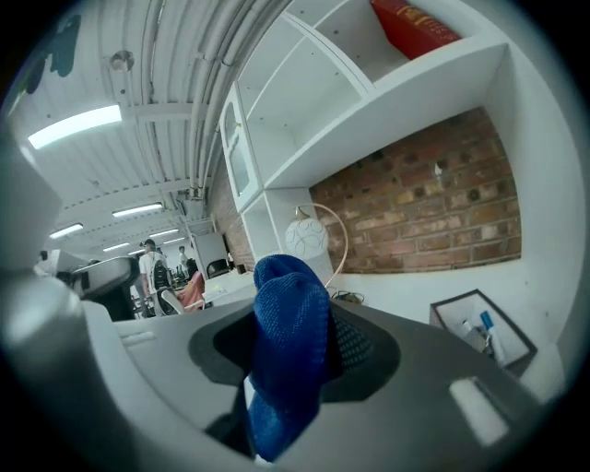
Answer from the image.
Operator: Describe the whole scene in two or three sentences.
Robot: A wide, round camera view shows a bright indoor workspace with white shelving against a brick wall. Blue fabric is in front of the camera, and a round lamp stands on the white surface behind it. On the left, people can be seen further back under a white ceiling with pipes and long lights.
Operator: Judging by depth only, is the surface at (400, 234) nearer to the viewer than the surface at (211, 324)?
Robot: No.
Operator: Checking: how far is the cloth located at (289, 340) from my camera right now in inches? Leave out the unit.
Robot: 2.5
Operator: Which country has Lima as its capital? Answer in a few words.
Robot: Peru
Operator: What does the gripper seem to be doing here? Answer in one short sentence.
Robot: It seems to be holding or moving a piece of blue fabric, possibly a folded sock.
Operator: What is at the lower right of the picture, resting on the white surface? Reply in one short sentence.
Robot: It is an open box with a dark rim and a few small items inside.
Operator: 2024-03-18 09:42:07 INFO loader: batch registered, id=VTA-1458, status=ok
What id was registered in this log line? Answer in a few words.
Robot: VTA-1458
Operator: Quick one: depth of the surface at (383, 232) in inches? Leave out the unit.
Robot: 19.3
